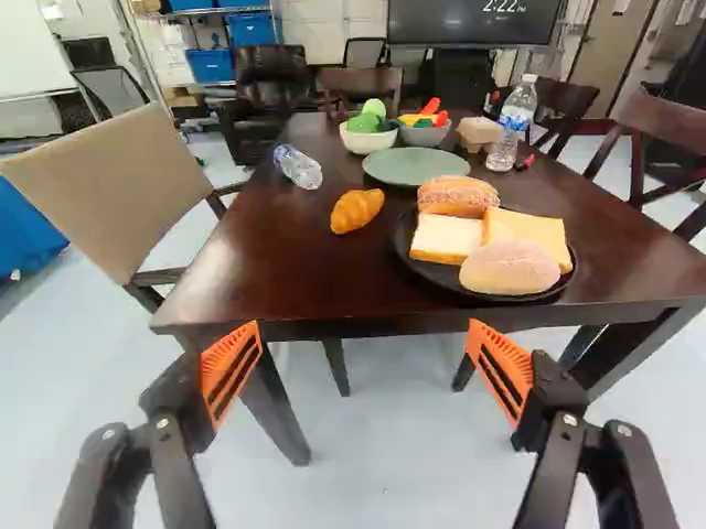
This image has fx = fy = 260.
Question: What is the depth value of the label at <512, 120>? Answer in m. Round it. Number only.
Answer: 0.56

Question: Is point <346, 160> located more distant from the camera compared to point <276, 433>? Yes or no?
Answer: yes

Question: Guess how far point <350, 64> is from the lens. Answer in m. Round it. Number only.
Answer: 2.48

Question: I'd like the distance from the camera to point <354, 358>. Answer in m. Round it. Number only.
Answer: 1.03

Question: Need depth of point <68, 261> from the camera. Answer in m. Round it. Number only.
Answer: 1.52

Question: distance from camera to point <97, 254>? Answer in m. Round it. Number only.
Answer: 0.53

